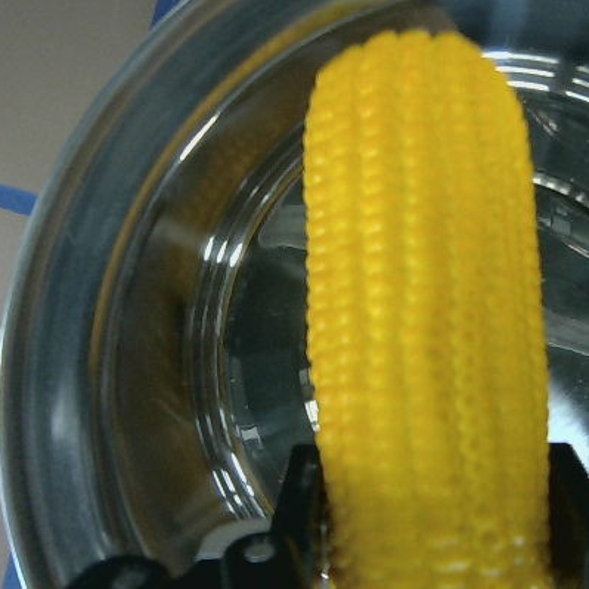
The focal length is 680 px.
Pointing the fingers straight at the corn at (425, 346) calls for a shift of 0cm left and 4cm up.
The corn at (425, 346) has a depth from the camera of 14cm.
